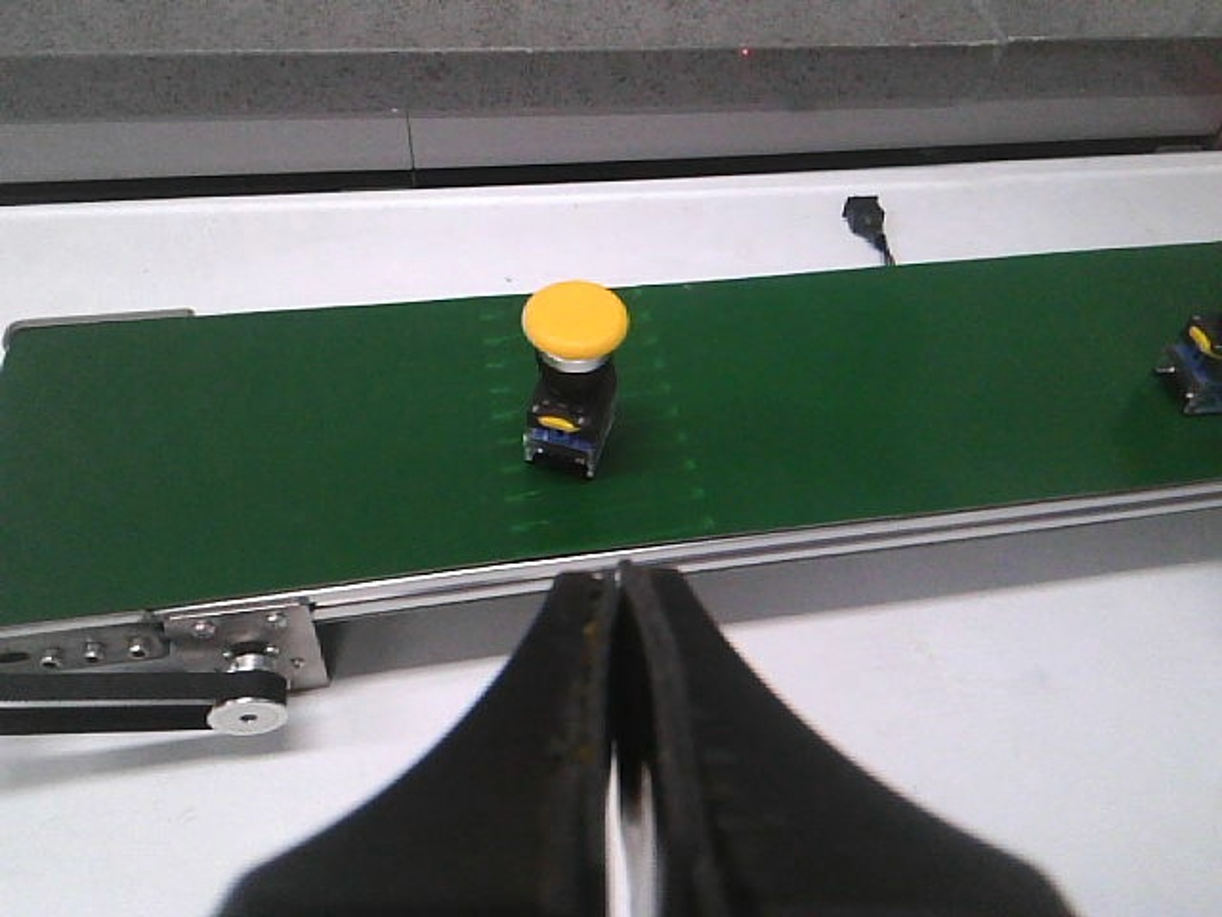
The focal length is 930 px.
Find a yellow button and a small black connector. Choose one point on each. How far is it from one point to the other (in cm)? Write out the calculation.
Yellow button: pixel (575, 319), depth ~ 32.3 cm
Small black connector: pixel (863, 211), depth ~ 60.2 cm
Offset in the image plane ~ 20.0 cm
Depth offset = 60.2 - 32.3 = 27.9 cm
Distance = sqrt(offset in the image plane**2 + depth offset**2) = sqrt(20.0**2 + 27.9**2) = 34.3 cm
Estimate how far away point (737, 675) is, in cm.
8.8
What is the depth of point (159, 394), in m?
0.39
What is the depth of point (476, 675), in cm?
39.5
